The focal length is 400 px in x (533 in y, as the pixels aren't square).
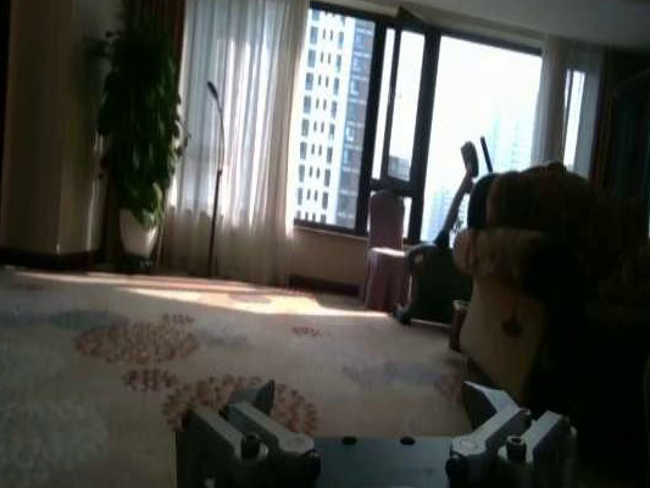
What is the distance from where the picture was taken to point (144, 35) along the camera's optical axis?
3376 millimetres

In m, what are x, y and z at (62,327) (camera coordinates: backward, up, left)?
(-2.039, -0.314, 1.305)

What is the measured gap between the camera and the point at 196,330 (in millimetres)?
2294

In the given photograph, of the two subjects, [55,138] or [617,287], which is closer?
[617,287]

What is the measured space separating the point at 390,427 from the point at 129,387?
3.304 feet

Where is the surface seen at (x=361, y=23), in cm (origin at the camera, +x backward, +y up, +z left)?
(-427.8, 176.6, -39.6)

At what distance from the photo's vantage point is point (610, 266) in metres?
2.106

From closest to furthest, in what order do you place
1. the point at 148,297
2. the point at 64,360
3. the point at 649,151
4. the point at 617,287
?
the point at 64,360
the point at 617,287
the point at 148,297
the point at 649,151

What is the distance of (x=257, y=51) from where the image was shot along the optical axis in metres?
4.079

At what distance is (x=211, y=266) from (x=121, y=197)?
0.991m

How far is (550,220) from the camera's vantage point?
214.5 cm

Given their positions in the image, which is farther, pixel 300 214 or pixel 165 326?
pixel 300 214

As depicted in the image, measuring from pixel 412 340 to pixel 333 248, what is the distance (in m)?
1.530

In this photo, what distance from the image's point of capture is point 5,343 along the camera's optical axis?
176.3 centimetres

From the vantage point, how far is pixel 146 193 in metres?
3.344

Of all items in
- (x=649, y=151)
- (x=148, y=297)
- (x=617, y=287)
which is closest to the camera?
(x=617, y=287)

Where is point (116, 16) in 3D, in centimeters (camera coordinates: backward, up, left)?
(-365.2, 150.4, 183.7)

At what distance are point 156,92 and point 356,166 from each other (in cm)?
199.1

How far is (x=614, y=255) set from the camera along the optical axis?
6.942ft

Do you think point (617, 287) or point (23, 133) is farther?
point (23, 133)

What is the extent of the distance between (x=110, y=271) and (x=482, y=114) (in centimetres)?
384.0

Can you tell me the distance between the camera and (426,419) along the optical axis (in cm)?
163.0

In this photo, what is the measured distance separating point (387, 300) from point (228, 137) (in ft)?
6.591
